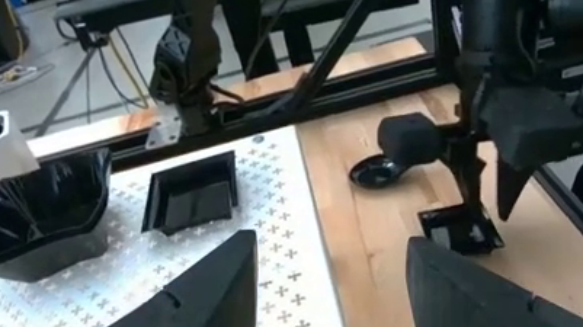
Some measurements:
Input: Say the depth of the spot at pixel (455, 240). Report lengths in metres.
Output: approx. 0.415m
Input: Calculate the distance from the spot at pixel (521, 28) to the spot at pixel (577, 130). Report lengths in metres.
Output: approx. 0.083m
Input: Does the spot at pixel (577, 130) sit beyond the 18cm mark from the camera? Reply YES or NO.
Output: YES
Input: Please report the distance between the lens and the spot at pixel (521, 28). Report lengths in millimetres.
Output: approx. 338mm
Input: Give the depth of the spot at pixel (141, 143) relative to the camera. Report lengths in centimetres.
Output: approx. 70.0cm
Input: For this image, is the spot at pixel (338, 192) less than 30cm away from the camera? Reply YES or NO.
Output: NO
